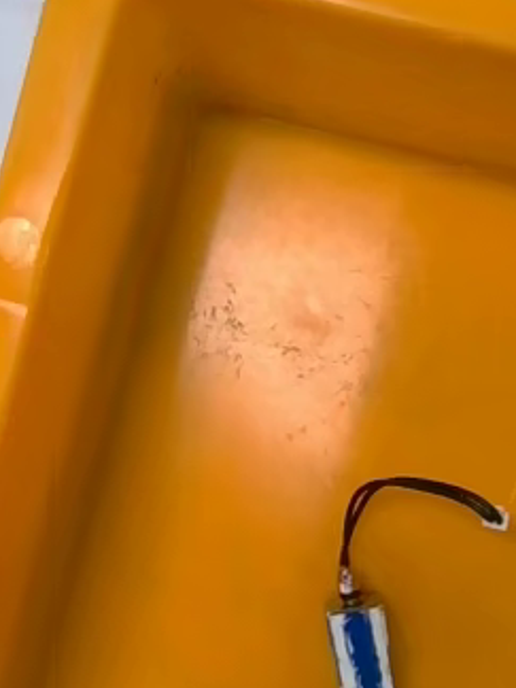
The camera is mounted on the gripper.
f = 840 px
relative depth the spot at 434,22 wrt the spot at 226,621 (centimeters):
-5.8
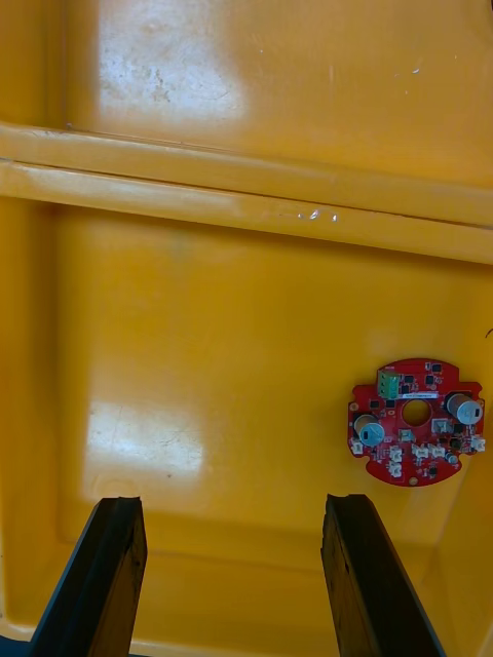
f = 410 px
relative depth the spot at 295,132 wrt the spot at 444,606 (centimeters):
-7.4
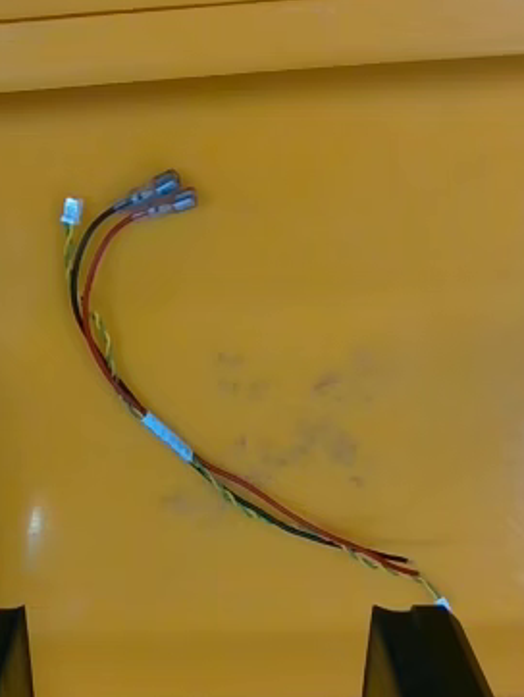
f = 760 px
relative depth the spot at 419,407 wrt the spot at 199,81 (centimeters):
5.5
